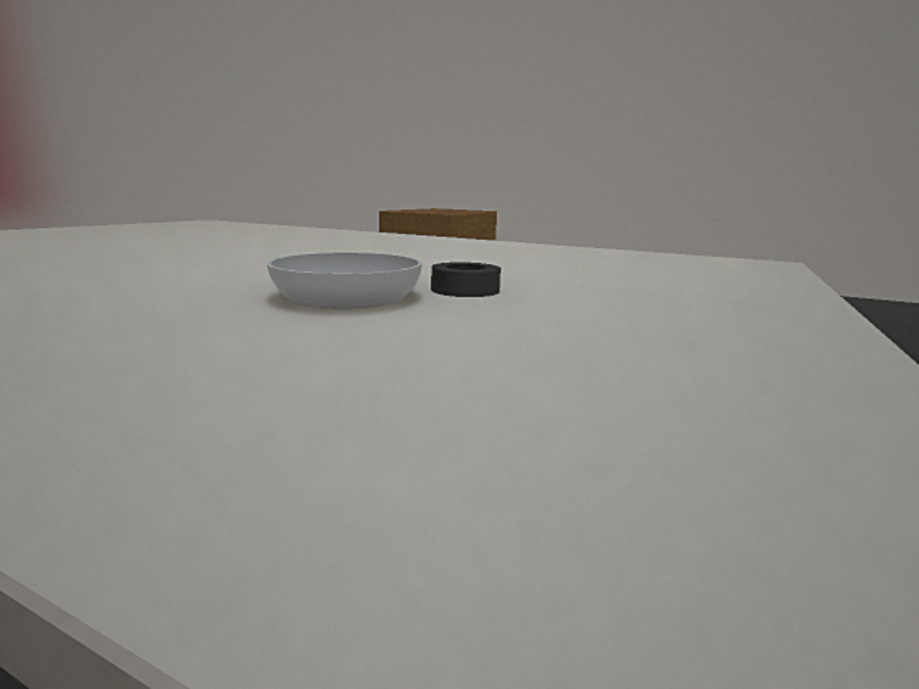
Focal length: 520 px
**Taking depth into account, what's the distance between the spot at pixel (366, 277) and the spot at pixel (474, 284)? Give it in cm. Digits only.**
9.3

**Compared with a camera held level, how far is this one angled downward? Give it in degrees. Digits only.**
17

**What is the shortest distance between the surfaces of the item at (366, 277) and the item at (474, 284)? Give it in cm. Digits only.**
1.3

